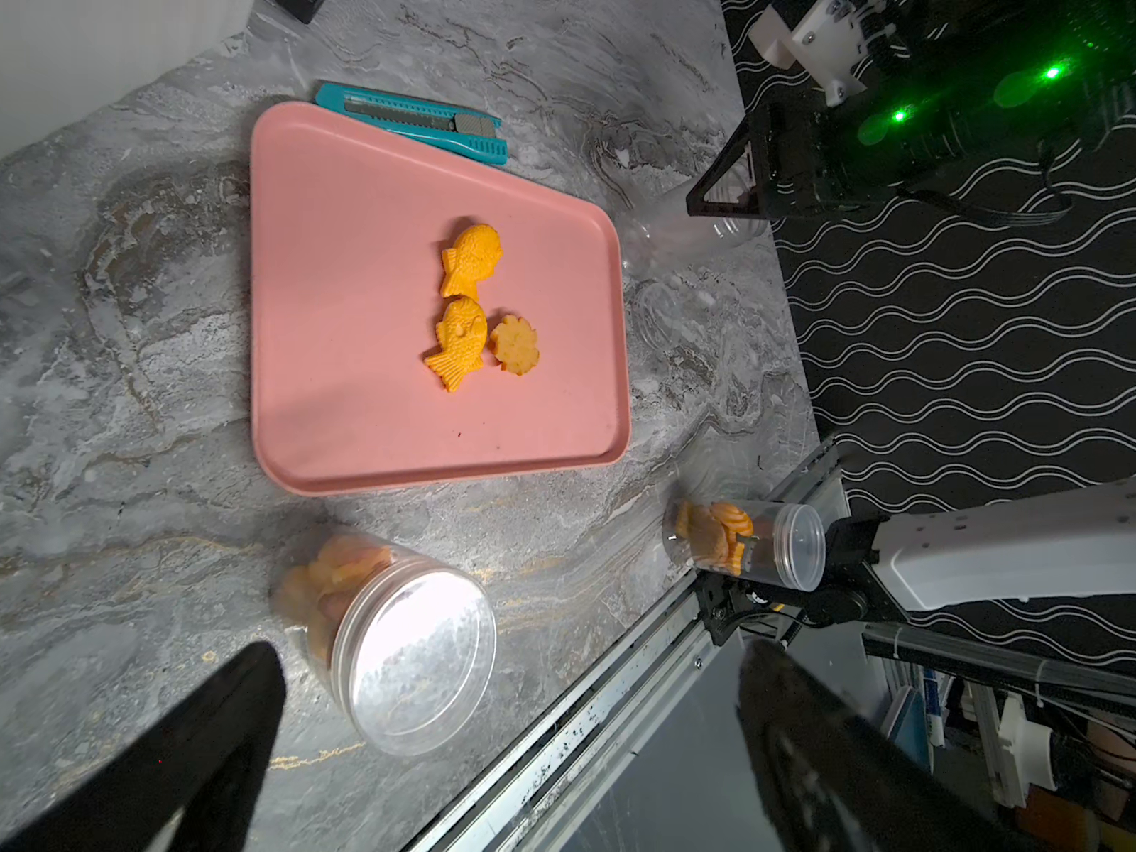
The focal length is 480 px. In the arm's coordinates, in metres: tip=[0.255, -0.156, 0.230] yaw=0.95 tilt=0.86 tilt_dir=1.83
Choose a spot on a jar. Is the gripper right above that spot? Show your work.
Jar: pixel (390, 623)
Spot straight below the gripper: (284, 553)
Error right in the image ≈ 0.010 m
Error up in the image ≈ -0.011 m
Image right, in the arm's axes = (cos(yaw), sin(yaw)) = (cos(0.95), sin(0.95)) = (0.582, 0.813)
Image up, in the arm's axes = (-sin(yaw), cos(yaw)) = (-0.813, 0.582)
Move = error right × image right + error up × image up = 0.010 × (0.582, 0.813) + (-0.011) × (-0.813, 0.582) = (0.015, 0.002) m
New position = tip + move = (0.255, -0.156) + (0.015, 0.002) = (0.270, -0.154) m
Length of the move = √(0.015² + 0.002²) = 0.015 m
Lined up (within 0.02 m)? 0.015 < 0.02, so yes
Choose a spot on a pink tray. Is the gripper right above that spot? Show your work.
Pink tray: pixel (362, 199)
Spot straight below the gripper: (284, 553)
Error right in the image ≈ 0.031 m
Error up in the image ≈ 0.206 m
Image right, in the arm's axes = (cos(yaw), sin(yaw)) = (cos(0.95), sin(0.95)) = (0.582, 0.813)
Image up, in the arm's axes = (-sin(yaw), cos(yaw)) = (-0.813, 0.582)
Move = error right × image right + error up × image up = 0.031 × (0.582, 0.813) + 0.206 × (-0.813, 0.582) = (-0.149, 0.145) m
New position = tip + move = (0.255, -0.156) + (-0.149, 0.145) = (0.106, -0.011) m
Length of the move = √((-0.149)² + 0.145²) = 0.208 m
Lined up (within 0.02 m)? 0.208 ≥ 0.02, so no
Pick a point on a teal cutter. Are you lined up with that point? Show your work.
Teal cutter: pixel (442, 126)
Spot straight below the gripper: (284, 553)
Error right in the image ≈ 0.083 m
Error up in the image ≈ 0.277 m
Image right, in the arm's axes = (cos(yaw), sin(yaw)) = (cos(0.95), sin(0.95)) = (0.582, 0.813)
Image up, in the arm's axes = (-sin(yaw), cos(yaw)) = (-0.813, 0.582)
Move = error right × image right + error up × image up = 0.083 × (0.582, 0.813) + 0.277 × (-0.813, 0.582) = (-0.177, 0.229) m
New position = tip + move = (0.255, -0.156) + (-0.177, 0.229) = (0.078, 0.073) m
Length of the move = √((-0.177)² + 0.229²) = 0.289 m
Lined up (within 0.02 m)? 0.289 ≥ 0.02, so no
